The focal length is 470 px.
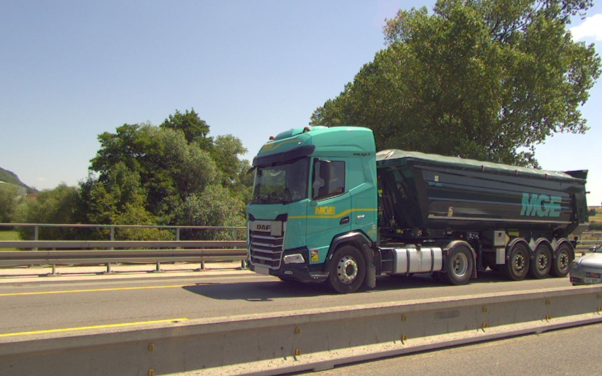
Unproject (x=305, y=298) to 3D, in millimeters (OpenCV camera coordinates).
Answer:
(74, 2067, 9024)

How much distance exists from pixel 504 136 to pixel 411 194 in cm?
3134

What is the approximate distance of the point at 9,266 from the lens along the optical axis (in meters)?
11.5

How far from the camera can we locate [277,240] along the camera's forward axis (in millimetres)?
10499

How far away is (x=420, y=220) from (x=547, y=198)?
5176 millimetres

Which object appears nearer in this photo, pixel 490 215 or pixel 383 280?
pixel 383 280

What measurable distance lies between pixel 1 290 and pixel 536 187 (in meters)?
14.6

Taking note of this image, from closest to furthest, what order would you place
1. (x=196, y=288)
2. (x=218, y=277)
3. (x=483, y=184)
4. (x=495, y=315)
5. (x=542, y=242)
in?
(x=495, y=315), (x=196, y=288), (x=218, y=277), (x=483, y=184), (x=542, y=242)

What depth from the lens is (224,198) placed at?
54580mm

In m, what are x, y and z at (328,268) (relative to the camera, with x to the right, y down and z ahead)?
(0.60, 1.69, 10.26)

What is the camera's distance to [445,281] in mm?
12301

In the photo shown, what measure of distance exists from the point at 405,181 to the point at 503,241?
13.1ft

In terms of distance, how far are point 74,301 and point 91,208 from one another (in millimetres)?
44034

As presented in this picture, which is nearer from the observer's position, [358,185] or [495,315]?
[495,315]

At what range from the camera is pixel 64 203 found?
47.9 metres

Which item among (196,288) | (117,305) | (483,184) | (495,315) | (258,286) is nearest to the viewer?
(495,315)

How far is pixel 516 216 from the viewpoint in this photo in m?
14.4

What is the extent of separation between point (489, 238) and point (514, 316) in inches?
295

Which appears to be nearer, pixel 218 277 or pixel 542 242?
pixel 218 277

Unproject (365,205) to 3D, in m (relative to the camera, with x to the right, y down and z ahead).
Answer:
(1.45, 0.40, 10.78)

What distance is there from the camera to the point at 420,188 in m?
12.2

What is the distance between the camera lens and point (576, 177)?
15963mm

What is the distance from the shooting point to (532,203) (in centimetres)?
1465
